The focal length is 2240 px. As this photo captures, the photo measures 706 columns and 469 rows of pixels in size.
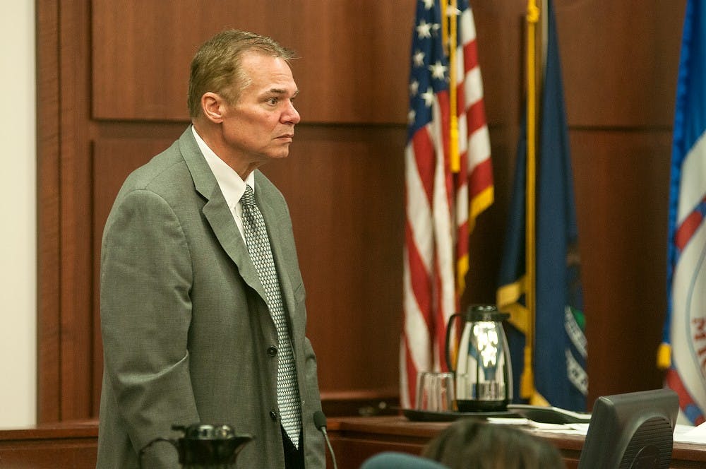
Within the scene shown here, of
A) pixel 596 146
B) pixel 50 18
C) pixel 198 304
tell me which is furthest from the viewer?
pixel 596 146

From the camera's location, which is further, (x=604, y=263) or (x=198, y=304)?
(x=604, y=263)

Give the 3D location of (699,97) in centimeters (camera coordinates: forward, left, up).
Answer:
(867, -134, 53)

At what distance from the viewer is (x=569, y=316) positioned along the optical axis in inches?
337

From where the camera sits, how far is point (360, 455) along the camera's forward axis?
775 cm

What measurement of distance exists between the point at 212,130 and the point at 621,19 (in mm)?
4172

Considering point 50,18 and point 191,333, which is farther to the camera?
point 50,18

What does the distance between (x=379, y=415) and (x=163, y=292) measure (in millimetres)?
3679

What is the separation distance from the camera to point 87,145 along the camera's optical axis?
799cm

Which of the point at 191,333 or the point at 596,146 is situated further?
the point at 596,146

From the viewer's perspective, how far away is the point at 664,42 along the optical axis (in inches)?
373

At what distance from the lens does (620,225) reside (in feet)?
30.8

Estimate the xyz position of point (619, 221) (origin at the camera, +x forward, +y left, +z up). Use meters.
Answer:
(9.38, -1.12, 0.05)

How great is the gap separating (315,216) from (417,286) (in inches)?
22.2

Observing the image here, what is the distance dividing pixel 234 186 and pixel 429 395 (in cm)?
191

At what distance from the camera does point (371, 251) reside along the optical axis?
8734 mm

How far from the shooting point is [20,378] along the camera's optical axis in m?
7.81

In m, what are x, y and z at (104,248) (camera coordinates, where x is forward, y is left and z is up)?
(5.13, 0.57, -0.03)

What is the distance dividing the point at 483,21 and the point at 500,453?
252 inches

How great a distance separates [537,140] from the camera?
8.71m

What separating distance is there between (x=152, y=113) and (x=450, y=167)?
1.16 metres

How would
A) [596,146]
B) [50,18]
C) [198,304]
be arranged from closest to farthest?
[198,304] < [50,18] < [596,146]

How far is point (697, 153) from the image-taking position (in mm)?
8648
